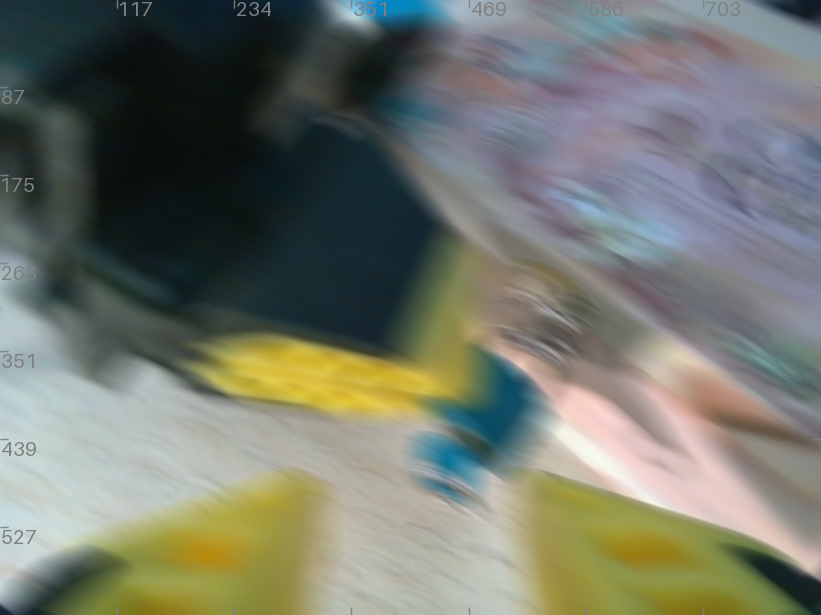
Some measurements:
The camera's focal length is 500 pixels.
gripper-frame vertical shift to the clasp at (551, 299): Up: 1 cm
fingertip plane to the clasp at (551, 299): 6 cm
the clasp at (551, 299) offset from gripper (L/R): Right: 4 cm
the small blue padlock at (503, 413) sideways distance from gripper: Right: 2 cm
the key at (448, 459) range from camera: 12 cm
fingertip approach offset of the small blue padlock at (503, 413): 3 cm
